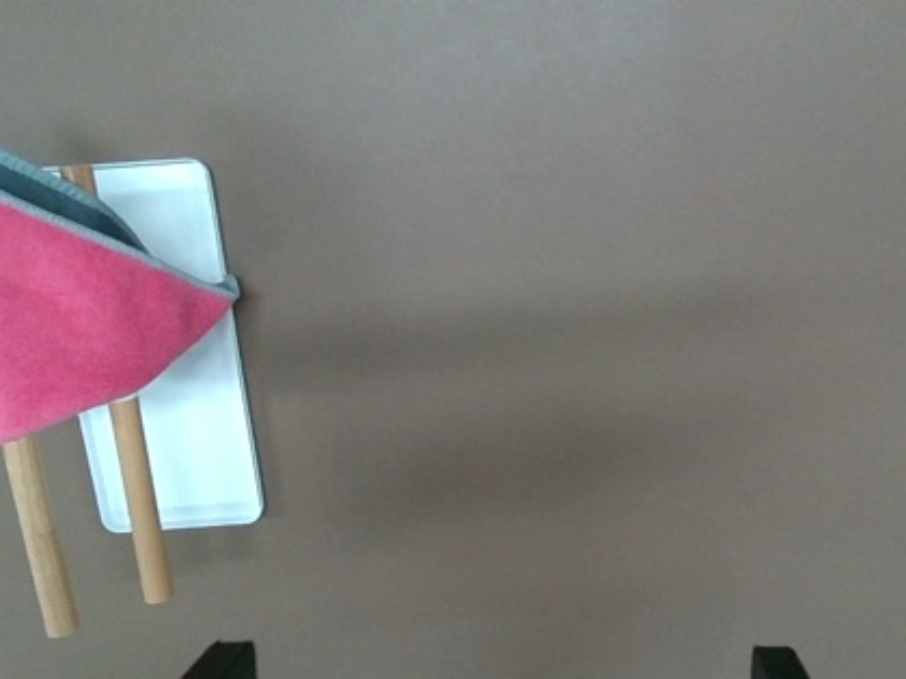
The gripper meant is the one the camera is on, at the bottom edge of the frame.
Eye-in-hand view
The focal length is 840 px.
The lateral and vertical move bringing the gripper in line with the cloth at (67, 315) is 23 centimeters left and 6 centimeters up.
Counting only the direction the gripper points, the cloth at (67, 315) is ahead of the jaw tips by 24 centimeters.
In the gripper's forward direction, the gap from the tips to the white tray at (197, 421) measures 37 centimeters.
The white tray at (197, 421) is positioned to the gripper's left.
